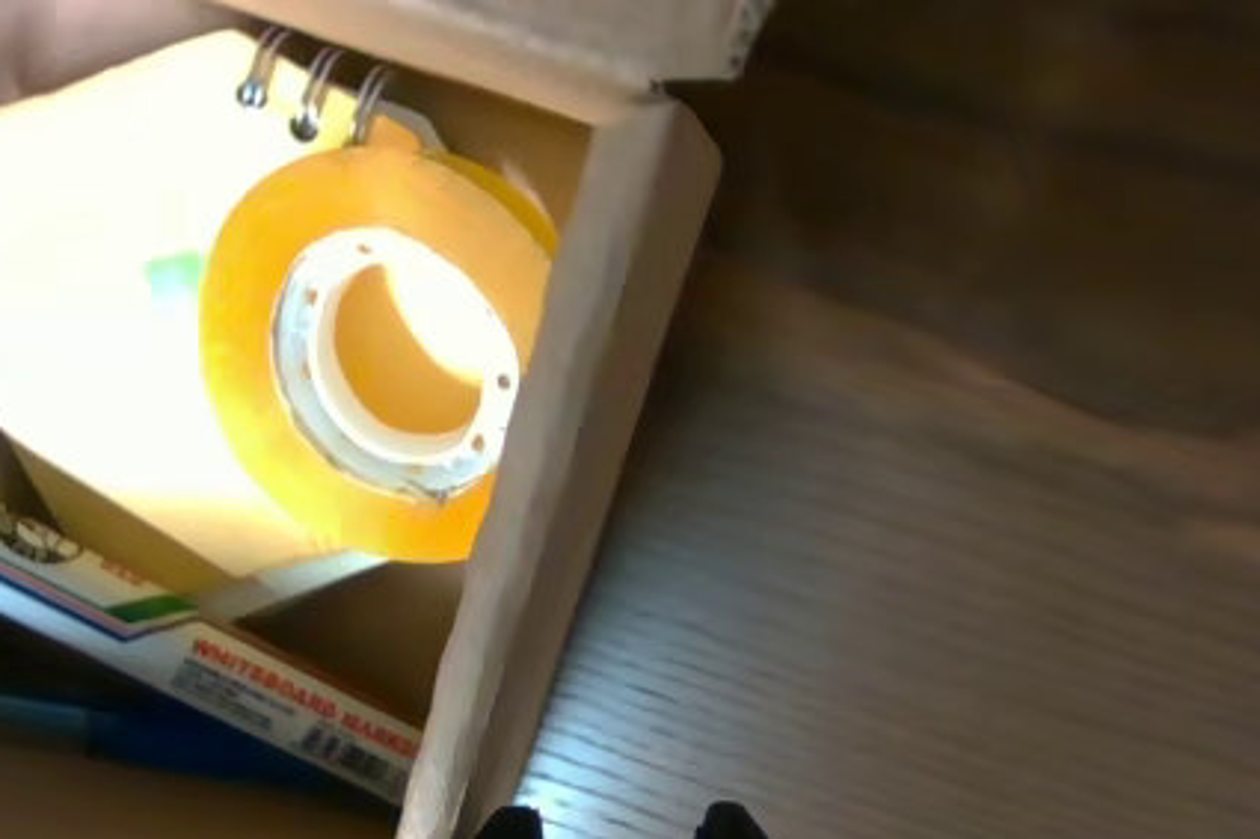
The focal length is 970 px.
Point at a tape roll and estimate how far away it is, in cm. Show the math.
Position in the image: (372, 294)
Edges: (308, 531), (411, 153)
Size in the image = √((411 - 308)² + (531 - 153)²) = 392 px
Physical size ≈ 6.0 cm
Distance = focal length × physical size / size in the image = 970 × 6.0 / 392 = 14.8 cm
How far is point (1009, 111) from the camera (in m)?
0.140
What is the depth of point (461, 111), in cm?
14.8
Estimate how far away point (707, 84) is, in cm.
14.4
